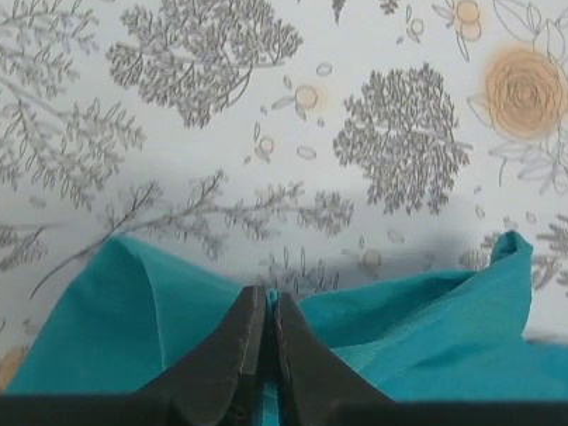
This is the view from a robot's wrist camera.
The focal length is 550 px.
please estimate depth for the surface at <453, 27>
In cm, please. Round it. 24 centimeters.
Quick one: depth of the surface at <564, 149>? In cm, please. Round it. 25 centimeters.
How far is the surface at <473, 371> from where the picture was taken? In cm, please. Round it. 23 centimeters.
What's the distance from my viewpoint to the surface at <10, 163>? In cm, please. Round it. 21 centimeters.
If you stretched a string from the surface at <473, 371> straight to the surface at <561, 182>, how long would it be? In cm, please. Round it. 9 centimeters.
Please estimate how far the surface at <515, 235> lies from the surface at <235, 27>. In cm, please. Round it. 14 centimeters.
